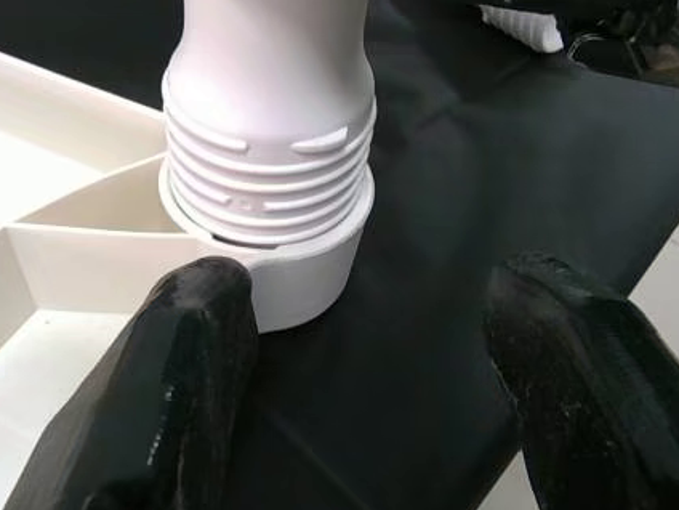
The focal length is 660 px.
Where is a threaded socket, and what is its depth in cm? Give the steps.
Position in the image: (271, 199)
Edge pixels: (162, 82), (373, 89)
Size in the image = sqrt((373 - 162)^2 + (89 - 82)^2) = 211 px
Actual size ≈ 4.3 cm
Depth = focal length * actual size / size in the image = 660 * 4.3 / 211 = 13.5 cm
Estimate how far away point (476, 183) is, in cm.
24.0
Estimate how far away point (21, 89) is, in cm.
19.9
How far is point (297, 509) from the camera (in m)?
0.156
